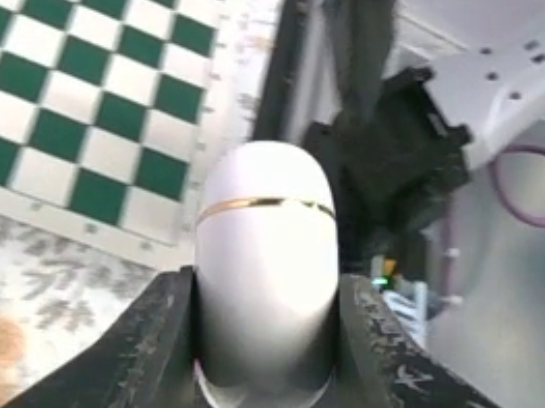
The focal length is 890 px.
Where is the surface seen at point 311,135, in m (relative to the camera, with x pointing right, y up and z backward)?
(0.030, 0.053, -0.684)

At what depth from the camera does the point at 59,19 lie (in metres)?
0.657

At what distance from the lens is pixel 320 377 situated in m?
0.134

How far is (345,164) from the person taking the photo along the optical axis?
56.3cm

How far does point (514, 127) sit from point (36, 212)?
0.989ft

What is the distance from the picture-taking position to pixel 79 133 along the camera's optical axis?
1.994ft

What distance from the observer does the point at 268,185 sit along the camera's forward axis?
5.34 inches

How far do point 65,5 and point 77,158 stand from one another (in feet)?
0.466

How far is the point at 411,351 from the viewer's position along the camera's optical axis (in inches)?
4.23

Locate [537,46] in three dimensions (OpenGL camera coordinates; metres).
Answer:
(0.161, 0.096, -0.539)

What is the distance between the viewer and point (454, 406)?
0.090 m

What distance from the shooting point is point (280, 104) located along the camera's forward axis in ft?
2.353

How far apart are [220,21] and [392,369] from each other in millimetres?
663

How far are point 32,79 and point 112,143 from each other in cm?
7.2

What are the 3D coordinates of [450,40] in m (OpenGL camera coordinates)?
(0.177, 0.163, -0.881)

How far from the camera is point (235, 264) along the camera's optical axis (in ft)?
0.431

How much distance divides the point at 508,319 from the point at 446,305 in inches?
2.39
